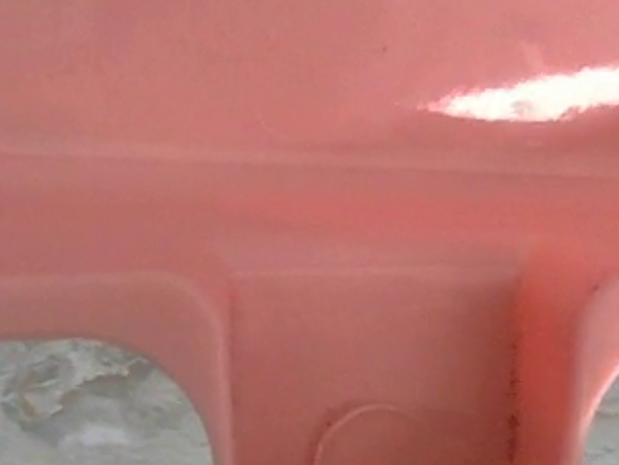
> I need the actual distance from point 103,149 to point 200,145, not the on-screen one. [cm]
1.0cm.
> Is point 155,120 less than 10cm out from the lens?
Yes.
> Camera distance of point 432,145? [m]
0.086m.
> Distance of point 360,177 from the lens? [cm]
8.2cm.
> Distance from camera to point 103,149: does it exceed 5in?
No.
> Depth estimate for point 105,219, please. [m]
0.069m.
